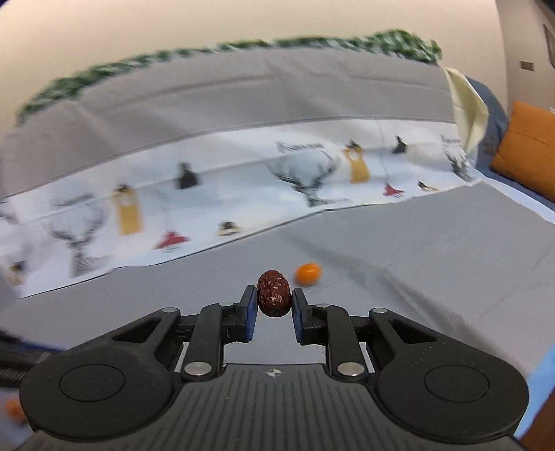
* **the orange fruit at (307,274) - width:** 42 mm.
